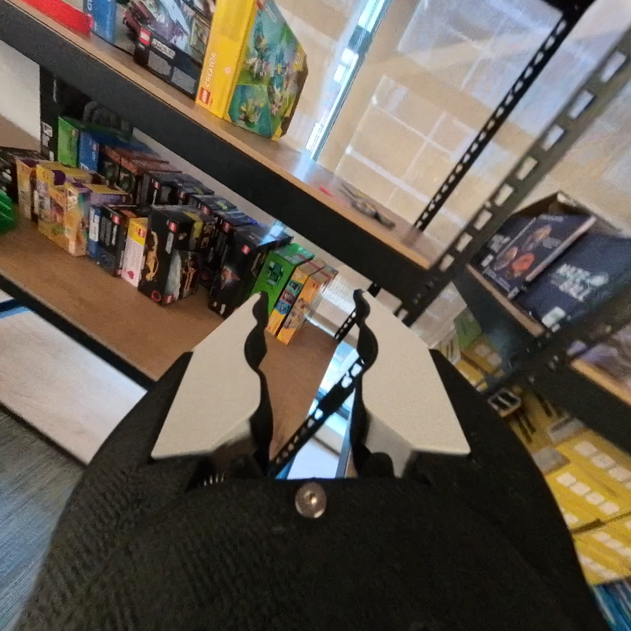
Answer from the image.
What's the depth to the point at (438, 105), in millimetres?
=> 747mm
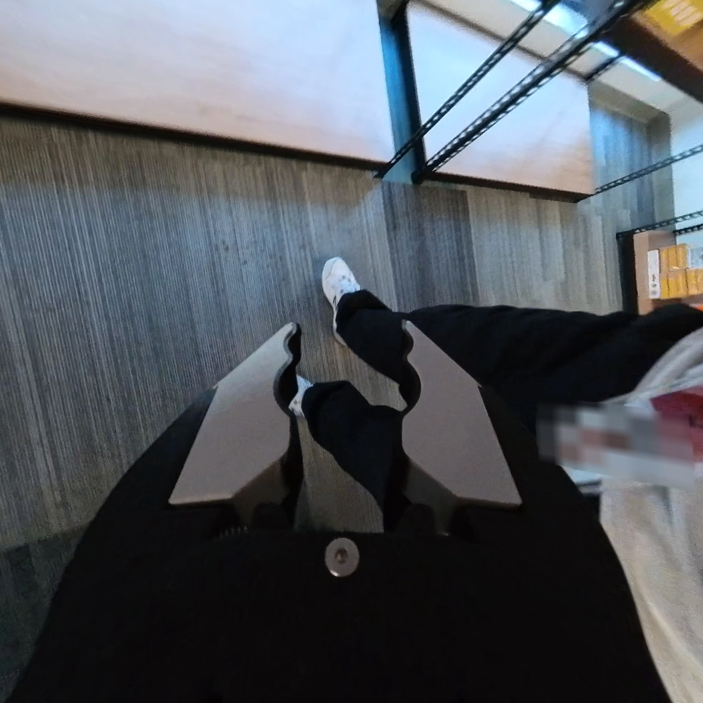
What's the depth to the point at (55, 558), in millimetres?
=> 697mm
